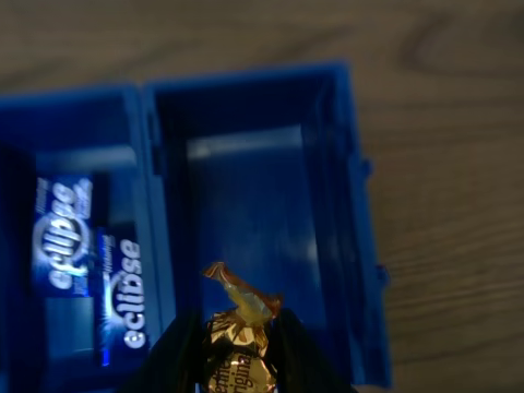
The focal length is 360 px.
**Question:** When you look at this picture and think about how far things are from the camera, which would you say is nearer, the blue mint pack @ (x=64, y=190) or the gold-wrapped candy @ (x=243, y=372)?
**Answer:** The gold-wrapped candy

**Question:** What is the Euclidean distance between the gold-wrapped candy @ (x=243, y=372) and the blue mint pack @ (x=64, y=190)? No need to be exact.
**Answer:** Approx. 0.18m

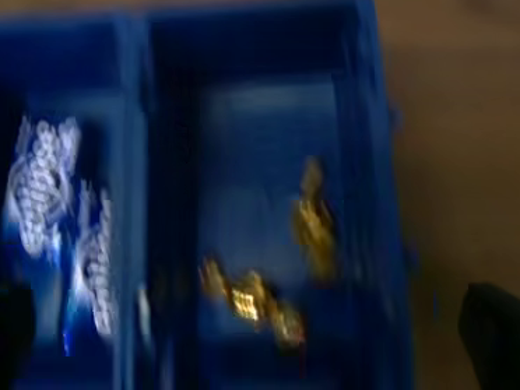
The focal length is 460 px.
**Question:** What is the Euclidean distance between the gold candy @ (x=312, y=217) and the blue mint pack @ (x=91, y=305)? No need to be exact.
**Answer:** Approx. 0.12m

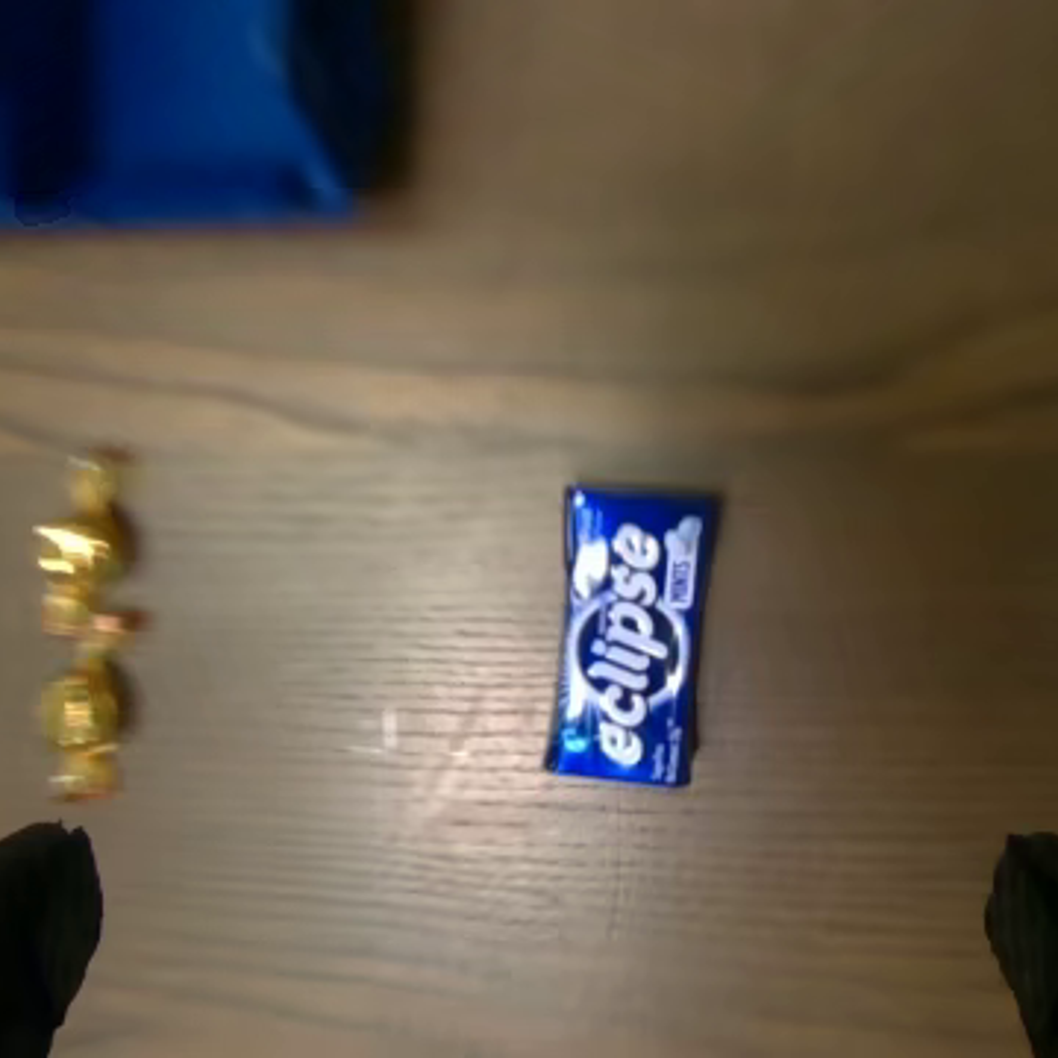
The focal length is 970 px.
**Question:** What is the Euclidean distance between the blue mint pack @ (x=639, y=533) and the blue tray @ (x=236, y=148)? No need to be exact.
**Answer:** Approx. 0.16m

